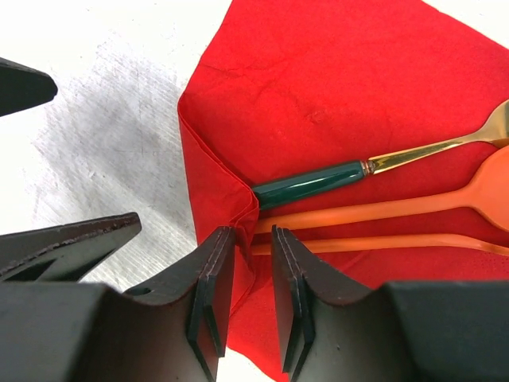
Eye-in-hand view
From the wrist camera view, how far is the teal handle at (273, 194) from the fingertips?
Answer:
approx. 2.2 centimetres
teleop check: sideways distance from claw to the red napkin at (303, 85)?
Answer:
right: 2.7 centimetres
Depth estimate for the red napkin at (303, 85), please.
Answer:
approx. 15.1 centimetres
